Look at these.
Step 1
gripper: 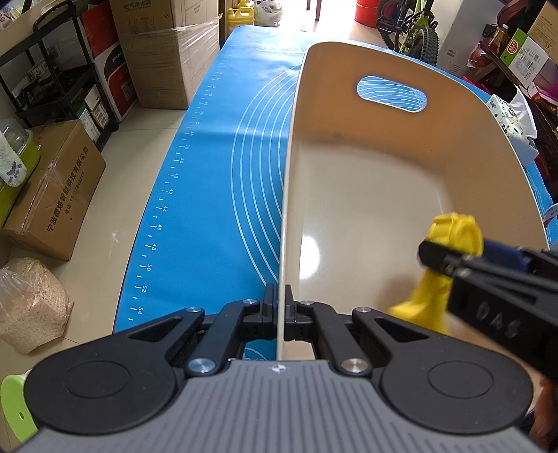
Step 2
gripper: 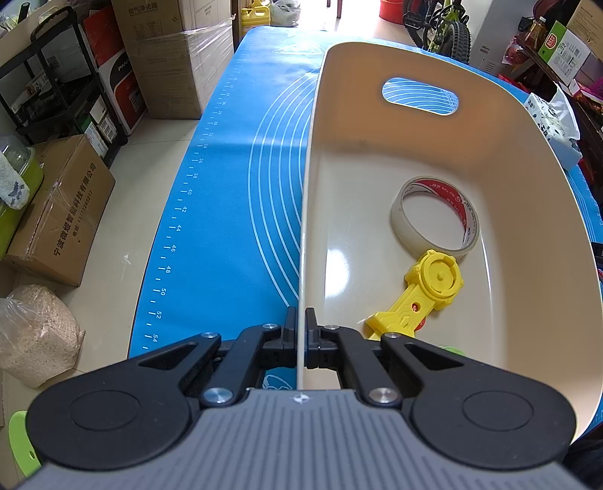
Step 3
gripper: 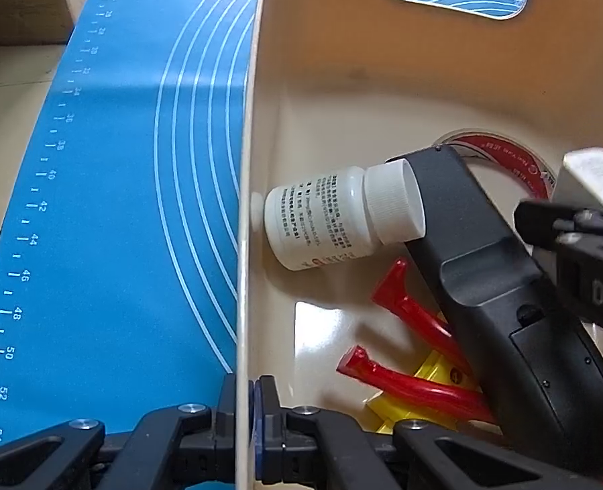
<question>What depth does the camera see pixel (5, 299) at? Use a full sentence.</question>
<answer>From where the picture was taken, pixel (5, 299) is about 20.9cm away.</answer>
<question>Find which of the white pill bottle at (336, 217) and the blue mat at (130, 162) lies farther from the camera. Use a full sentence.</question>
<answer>Of the white pill bottle at (336, 217) and the blue mat at (130, 162), the more remote from the camera is the blue mat.</answer>
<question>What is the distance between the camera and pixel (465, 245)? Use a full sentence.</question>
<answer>Seen from the camera, pixel (465, 245) lies at a depth of 20.0cm.</answer>
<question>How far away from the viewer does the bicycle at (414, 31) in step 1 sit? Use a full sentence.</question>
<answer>The distance from the camera to the bicycle at (414, 31) in step 1 is 59.7cm.</answer>
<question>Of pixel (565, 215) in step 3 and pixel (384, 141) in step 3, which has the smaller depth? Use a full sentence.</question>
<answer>Of pixel (384, 141) in step 3 and pixel (565, 215) in step 3, the one nearer the lens is pixel (565, 215) in step 3.</answer>
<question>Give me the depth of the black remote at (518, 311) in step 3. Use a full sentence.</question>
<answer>The distance from the camera to the black remote at (518, 311) in step 3 is 17.7cm.</answer>
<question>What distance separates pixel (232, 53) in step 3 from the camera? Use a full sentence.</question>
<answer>Along the camera's viewing axis, pixel (232, 53) in step 3 is 29.4cm out.</answer>
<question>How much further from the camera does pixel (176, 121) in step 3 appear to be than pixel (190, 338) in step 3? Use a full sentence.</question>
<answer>Taking pixel (190, 338) in step 3 as the reference, pixel (176, 121) in step 3 is farther away by 5.2cm.</answer>
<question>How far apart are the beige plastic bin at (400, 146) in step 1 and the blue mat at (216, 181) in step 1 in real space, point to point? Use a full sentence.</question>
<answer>The beige plastic bin at (400, 146) in step 1 and the blue mat at (216, 181) in step 1 are 21.5cm apart.</answer>
